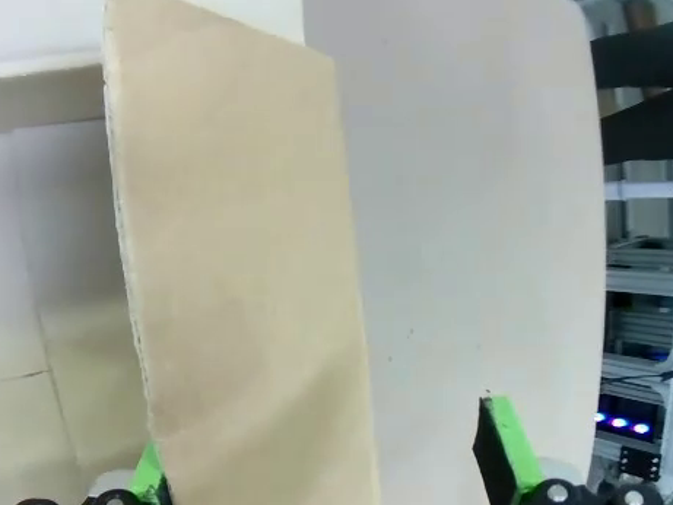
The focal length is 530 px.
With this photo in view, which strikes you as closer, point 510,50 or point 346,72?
point 346,72

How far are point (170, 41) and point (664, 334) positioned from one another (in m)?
1.89

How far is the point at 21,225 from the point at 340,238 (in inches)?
6.26

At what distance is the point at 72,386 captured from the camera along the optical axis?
0.802ft

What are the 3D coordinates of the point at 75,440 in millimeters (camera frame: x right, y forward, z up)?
(-139, 245, -100)

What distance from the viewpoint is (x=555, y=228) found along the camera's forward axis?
1.538 feet

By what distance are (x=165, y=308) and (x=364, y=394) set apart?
0.381 ft

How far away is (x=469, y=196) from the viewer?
1.307 feet

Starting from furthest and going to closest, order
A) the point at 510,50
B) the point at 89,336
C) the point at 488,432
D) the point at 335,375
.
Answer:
the point at 510,50 > the point at 89,336 > the point at 335,375 > the point at 488,432

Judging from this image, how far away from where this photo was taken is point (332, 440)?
0.20 m

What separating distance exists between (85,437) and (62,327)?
2.42 inches

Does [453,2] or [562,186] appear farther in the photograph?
[562,186]

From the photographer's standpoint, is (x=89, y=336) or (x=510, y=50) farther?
(x=510, y=50)

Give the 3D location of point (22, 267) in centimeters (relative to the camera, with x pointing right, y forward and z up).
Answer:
(-15.5, 22.9, -0.7)

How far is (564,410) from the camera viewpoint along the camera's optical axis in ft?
1.67

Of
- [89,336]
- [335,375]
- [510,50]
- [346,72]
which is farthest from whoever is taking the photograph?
[510,50]

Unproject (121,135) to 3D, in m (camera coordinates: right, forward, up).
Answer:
(-0.052, 0.120, 0.029)

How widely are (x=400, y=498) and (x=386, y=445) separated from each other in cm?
5.6

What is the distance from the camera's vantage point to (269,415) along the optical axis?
15.9 centimetres

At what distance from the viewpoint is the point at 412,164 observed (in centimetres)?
36.5

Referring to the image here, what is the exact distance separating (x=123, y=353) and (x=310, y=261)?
13.6cm

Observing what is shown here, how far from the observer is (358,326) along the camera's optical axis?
0.21 meters

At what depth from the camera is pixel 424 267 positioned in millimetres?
376
